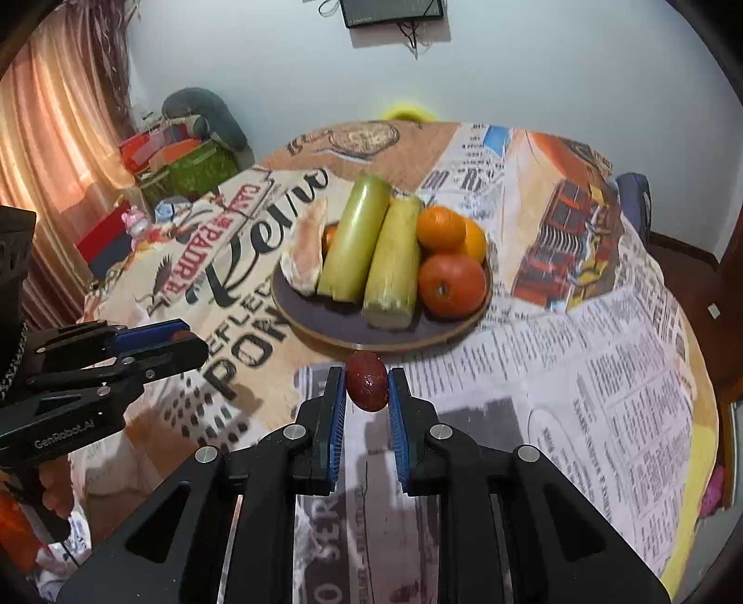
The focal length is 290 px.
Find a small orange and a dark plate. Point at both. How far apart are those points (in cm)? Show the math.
Small orange: pixel (439, 227), depth ≈ 19.2 cm
Dark plate: pixel (336, 324), depth ≈ 21.3 cm
Difference in the image plane ≈ 10.0 cm
Depth difference = 21.3 - 19.2 = 2.1 cm
Total distance = √(difference in the image plane² + depth difference²) = √(10.0² + 2.1²) = 10.2 cm
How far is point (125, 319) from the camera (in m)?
0.298
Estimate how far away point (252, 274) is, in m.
0.293
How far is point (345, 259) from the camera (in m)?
0.214
